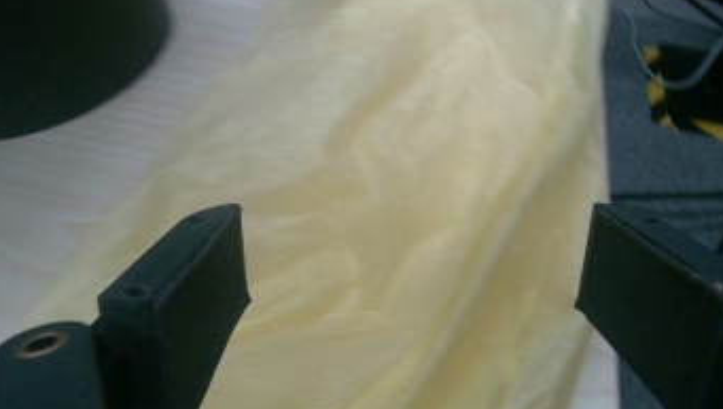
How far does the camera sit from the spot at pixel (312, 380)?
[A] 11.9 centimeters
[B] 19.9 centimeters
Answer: [B] 19.9 centimeters
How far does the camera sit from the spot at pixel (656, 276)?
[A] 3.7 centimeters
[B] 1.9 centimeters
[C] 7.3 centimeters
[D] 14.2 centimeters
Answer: [C] 7.3 centimeters
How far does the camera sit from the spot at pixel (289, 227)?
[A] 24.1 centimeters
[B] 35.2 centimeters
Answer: [A] 24.1 centimeters
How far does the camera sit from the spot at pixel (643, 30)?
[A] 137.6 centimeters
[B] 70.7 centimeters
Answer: [A] 137.6 centimeters
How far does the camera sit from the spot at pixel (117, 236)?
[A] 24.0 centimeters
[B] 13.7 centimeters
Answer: [A] 24.0 centimeters
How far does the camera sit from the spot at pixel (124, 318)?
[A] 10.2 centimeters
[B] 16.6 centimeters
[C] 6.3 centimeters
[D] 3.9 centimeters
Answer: [C] 6.3 centimeters
